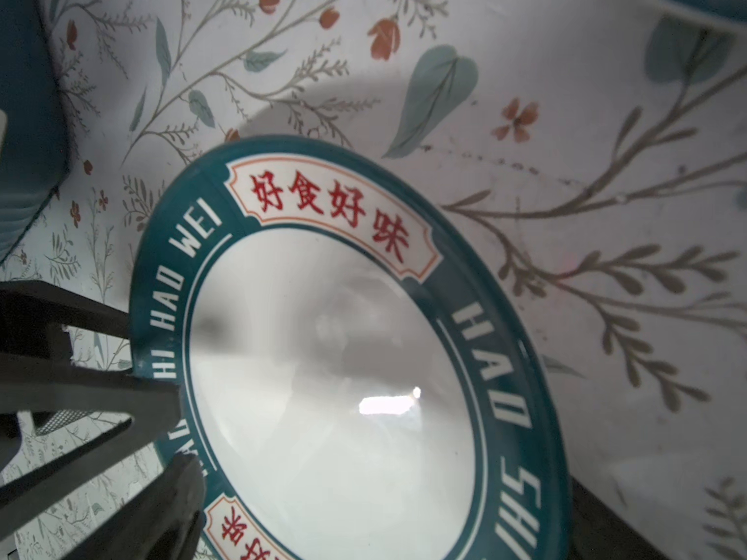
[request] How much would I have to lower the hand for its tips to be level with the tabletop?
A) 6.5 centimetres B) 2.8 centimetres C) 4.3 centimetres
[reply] B) 2.8 centimetres
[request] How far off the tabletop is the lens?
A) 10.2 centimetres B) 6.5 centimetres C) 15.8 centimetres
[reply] A) 10.2 centimetres
